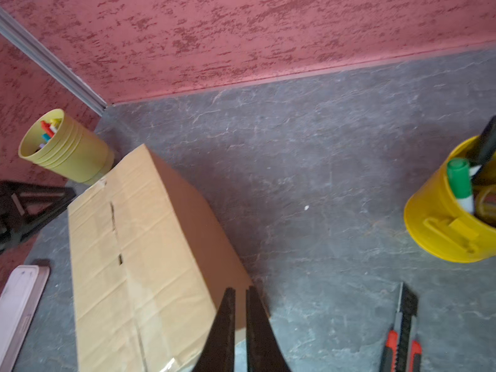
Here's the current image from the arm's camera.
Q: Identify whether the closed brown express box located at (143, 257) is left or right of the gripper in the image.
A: left
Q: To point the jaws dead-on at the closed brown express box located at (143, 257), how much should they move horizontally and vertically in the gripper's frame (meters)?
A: left by 0.090, then down by 0.068
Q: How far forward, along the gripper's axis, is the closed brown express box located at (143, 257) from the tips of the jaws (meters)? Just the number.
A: 0.091
